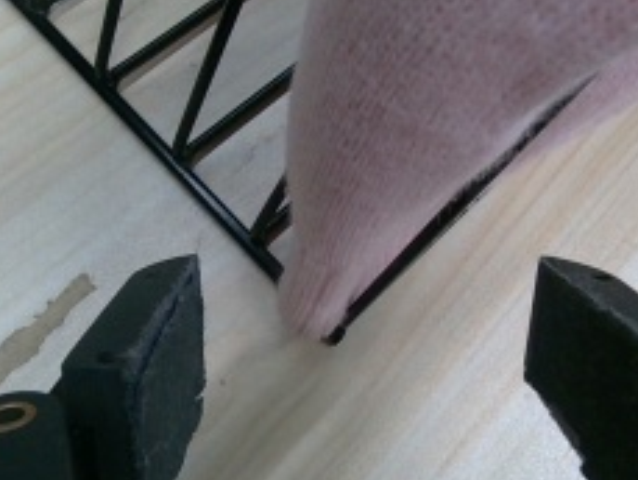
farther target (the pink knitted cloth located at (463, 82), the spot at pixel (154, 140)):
The spot at pixel (154, 140)
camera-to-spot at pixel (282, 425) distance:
15.3 centimetres
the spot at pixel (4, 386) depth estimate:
14.8 centimetres
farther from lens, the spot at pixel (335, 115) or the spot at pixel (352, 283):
The spot at pixel (352, 283)
